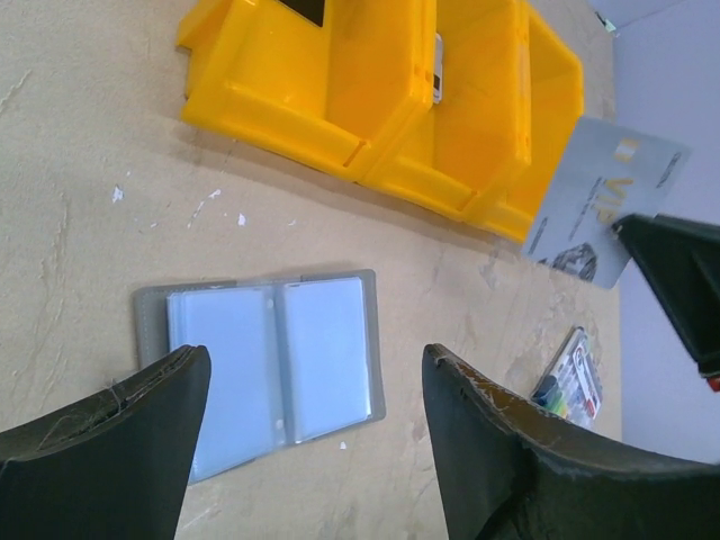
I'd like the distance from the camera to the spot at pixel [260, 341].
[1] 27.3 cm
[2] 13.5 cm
1
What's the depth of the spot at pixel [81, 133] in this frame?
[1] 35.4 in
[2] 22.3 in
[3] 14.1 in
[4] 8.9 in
4
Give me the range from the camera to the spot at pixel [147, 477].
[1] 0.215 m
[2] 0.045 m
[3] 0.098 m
3
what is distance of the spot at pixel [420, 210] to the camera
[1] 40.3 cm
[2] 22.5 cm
1
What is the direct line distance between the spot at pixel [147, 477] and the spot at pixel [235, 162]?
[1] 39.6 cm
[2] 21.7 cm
2
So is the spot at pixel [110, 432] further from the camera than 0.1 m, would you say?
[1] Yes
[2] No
2
